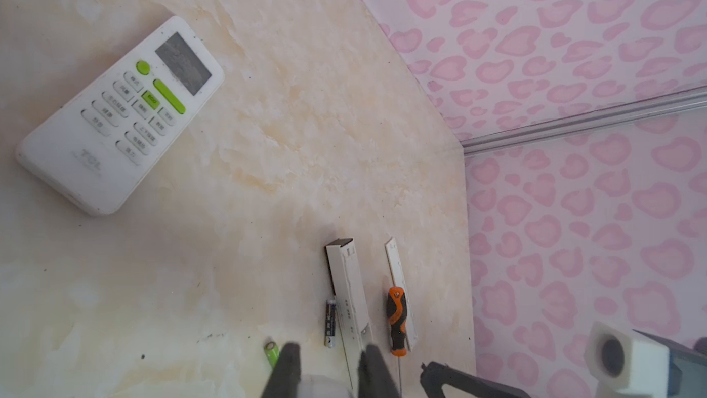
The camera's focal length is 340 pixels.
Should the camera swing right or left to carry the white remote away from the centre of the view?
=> Right
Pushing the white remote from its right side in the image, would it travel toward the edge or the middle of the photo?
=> The edge
